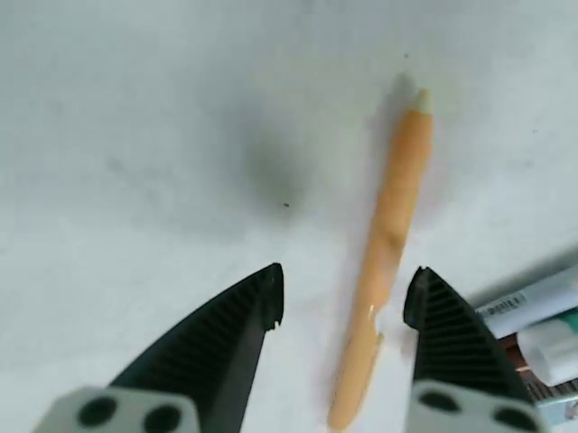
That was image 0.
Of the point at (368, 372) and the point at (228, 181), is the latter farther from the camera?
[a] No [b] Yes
[a] No
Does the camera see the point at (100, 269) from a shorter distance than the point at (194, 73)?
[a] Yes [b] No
[b] No
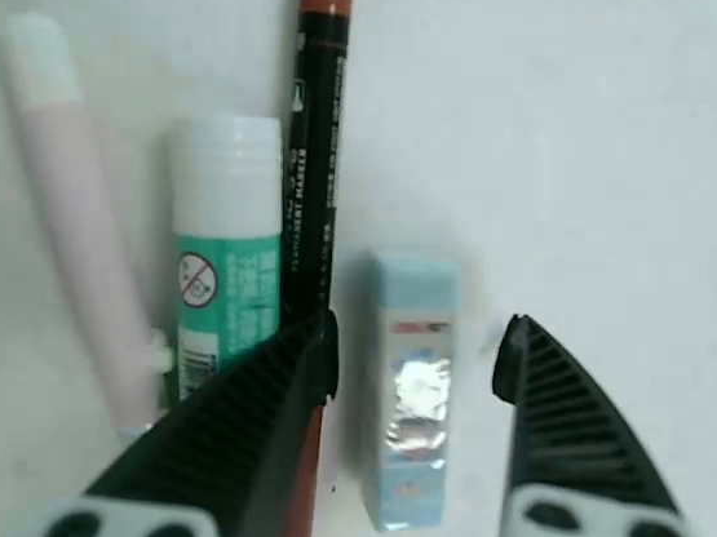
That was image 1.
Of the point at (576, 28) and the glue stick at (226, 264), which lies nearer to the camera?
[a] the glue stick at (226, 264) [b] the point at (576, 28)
[a] the glue stick at (226, 264)
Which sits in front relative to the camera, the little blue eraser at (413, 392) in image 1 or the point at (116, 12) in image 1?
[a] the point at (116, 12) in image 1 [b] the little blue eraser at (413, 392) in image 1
[a] the point at (116, 12) in image 1
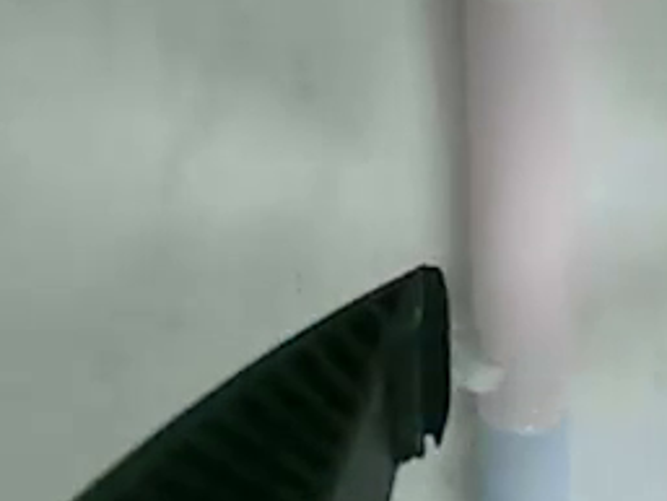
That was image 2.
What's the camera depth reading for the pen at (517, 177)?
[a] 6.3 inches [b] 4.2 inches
[a] 6.3 inches
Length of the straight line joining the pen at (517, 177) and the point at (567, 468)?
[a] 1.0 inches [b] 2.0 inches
[b] 2.0 inches
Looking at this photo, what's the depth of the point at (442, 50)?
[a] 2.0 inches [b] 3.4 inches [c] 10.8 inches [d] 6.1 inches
[d] 6.1 inches
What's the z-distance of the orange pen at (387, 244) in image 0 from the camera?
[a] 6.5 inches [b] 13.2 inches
[a] 6.5 inches
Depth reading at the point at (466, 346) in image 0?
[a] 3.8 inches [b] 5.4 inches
[a] 3.8 inches
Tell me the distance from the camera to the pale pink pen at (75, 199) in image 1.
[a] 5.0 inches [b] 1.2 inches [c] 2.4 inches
[a] 5.0 inches
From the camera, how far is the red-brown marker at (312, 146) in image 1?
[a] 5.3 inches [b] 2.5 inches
[a] 5.3 inches
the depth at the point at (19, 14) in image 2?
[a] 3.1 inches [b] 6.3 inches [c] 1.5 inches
[b] 6.3 inches
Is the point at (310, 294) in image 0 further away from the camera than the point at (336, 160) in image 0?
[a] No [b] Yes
[b] Yes
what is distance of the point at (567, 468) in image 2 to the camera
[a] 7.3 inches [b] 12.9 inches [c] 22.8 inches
[a] 7.3 inches
